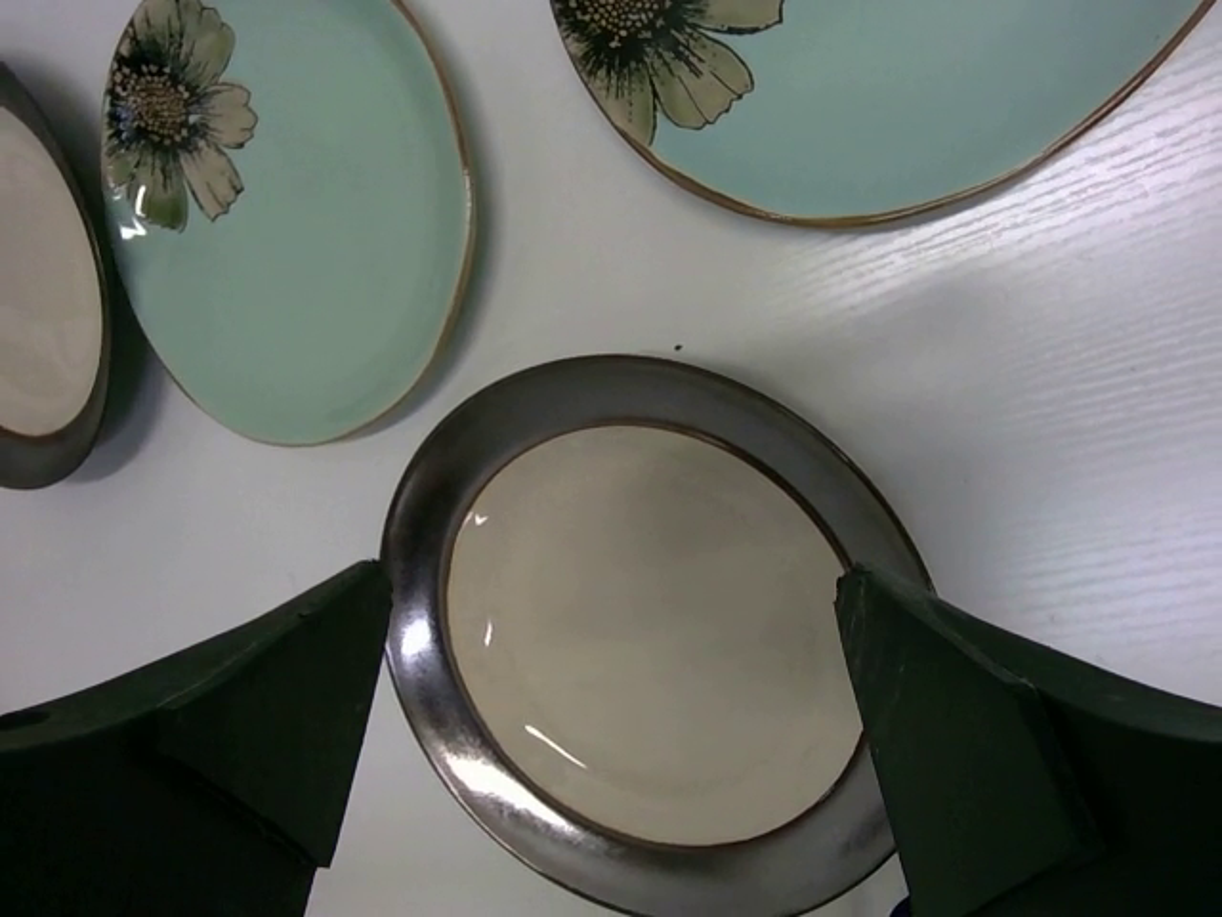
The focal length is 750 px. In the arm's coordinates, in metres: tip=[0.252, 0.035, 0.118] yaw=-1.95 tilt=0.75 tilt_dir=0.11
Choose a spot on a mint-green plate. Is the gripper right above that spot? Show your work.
Mint-green plate: pixel (287, 167)
Spot straight below the gripper: (753, 465)
Error right in the picture ≈ -0.205 m
Error up in the picture ≈ 0.112 m
Picture right, in the arm's axes = (cos(yaw), sin(yaw)) = (cos(-1.95), sin(-1.95)) = (-0.370, -0.929)
Picture up, in the arm's axes = (-sin(yaw), cos(yaw)) = (0.929, -0.370)
Move = error right × picture right + error up × picture up = -0.205 × (-0.370, -0.929) + 0.112 × (0.929, -0.370) = (0.180, 0.149) m
Target = tip + move = (0.252, 0.035) + (0.180, 0.149) = (0.432, 0.184) m
Distance to move = √(0.180² + 0.149²) = 0.234 m
Lined up (within 0.02 m)? 0.234 ≥ 0.02, so no
